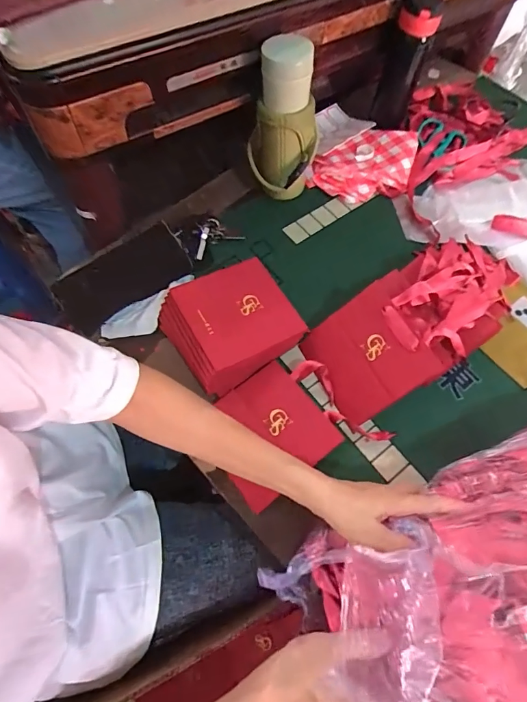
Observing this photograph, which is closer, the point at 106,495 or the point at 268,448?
the point at 268,448

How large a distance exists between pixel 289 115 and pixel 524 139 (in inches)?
19.56

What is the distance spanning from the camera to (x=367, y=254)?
663 mm

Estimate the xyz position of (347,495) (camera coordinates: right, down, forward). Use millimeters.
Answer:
(80, 138, 392)

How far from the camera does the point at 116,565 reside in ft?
1.670

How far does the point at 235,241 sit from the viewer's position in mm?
657

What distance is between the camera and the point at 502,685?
328 mm

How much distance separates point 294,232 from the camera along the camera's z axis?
0.671m

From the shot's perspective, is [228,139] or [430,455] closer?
[430,455]

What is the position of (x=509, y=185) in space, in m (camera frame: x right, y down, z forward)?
(0.433, -0.291, 0.719)

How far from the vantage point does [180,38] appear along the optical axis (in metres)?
0.487

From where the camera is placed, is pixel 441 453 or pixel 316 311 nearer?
pixel 441 453

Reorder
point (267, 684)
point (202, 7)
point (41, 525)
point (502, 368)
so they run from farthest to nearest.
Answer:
point (502, 368)
point (202, 7)
point (41, 525)
point (267, 684)

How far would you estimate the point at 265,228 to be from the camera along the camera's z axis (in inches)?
26.16

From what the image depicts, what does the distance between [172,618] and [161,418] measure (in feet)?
0.964

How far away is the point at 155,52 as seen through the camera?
1.549ft

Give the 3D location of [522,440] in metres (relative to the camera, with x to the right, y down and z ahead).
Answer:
(0.282, 0.097, 0.444)

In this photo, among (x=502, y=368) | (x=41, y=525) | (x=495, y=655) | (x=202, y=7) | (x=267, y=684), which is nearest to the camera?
(x=495, y=655)

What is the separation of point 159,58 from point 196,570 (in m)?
0.630

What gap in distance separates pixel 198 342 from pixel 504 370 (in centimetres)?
42.8

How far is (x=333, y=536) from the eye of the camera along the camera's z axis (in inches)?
16.44

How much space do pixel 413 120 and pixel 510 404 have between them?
553mm

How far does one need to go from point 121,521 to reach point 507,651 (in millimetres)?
440
